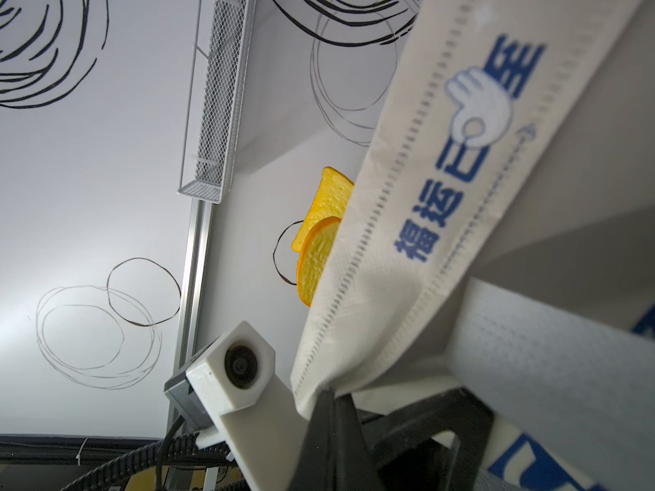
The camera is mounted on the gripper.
### Pixel (380,159) and pixel (84,178): which is further from the camera? Answer in a sentence.
When pixel (380,159) and pixel (84,178) are compared by camera distance, the farther is pixel (84,178).

### Pixel (264,344) nearer to the lens than pixel (153,100)? Reply YES or NO.
YES

### Which is closer: pixel (388,19), pixel (483,141)? Answer in a sentence.
Between pixel (388,19) and pixel (483,141), the lens is nearest to pixel (483,141).

### Find the distance between pixel (297,298) and the camera. Answer in a sentence.
Pixel (297,298) lies at roughly 0.522 m from the camera.

### Next, the distance between pixel (297,298) and pixel (264,344). Answer in a sentence.
distance from pixel (297,298) to pixel (264,344) is roughly 0.373 m

